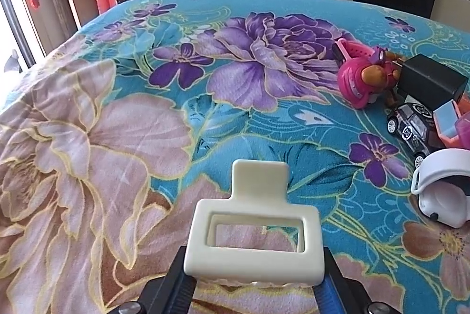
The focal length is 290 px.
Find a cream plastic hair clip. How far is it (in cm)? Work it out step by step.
Location: (257, 200)
Edges: (192, 221), (319, 223)
Apparent size = √((319 - 192)² + (223 - 221)²) = 127 px
Actual size ≈ 5.0 cm
Depth = focal length · actual size / apparent size = 290 · 5.0 / 127 = 11.4 cm
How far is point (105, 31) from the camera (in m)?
0.338
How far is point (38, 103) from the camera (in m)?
0.232
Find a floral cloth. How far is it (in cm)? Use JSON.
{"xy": [69, 202], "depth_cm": 17.6}
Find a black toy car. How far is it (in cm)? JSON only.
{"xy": [410, 121], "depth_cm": 19.2}
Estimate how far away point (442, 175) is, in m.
0.148
